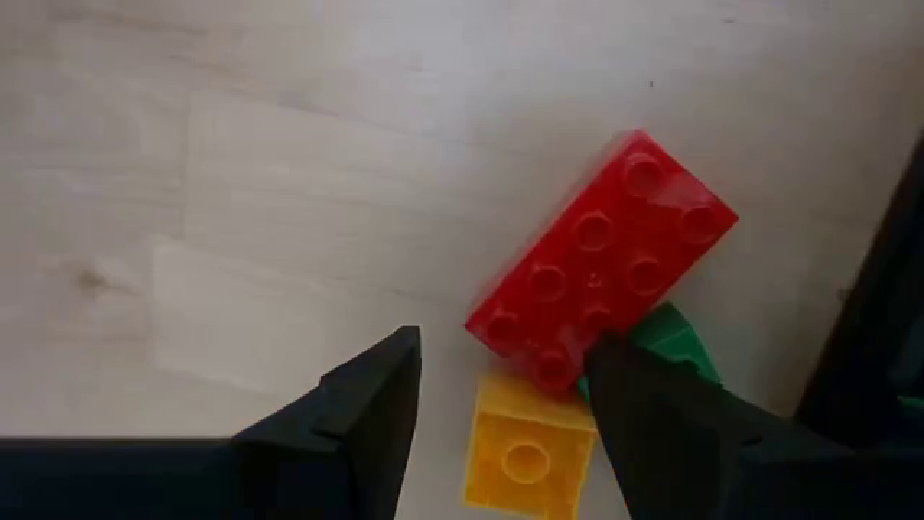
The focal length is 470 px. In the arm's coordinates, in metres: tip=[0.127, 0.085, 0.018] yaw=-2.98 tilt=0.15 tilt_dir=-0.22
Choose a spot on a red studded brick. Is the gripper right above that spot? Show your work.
Red studded brick: pixel (599, 260)
Spot straight below the gripper: (509, 326)
Offset right in the image ≈ 0.020 m
Offset up in the image ≈ 0.018 m
Image right, in the arm's axes = (cos(yaw), sin(yaw)) = (cos(-2.98), sin(-2.98)) = (-0.987, -0.161)
Image up, in the arm's axes = (-sin(yaw), cos(yaw)) = (0.161, -0.987)
Move = offset right × image right + offset up × image up = 0.020 × (-0.987, -0.161) + 0.018 × (0.161, -0.987) = (-0.017, -0.021) m
New position = tip + move = (0.127, 0.085) + (-0.017, -0.021) = (0.110, 0.064) m
Distance to move = √((-0.017)² + (-0.021)²) = 0.027 m
Lined up (within 0.02 m)? 0.027 ≥ 0.02, so no
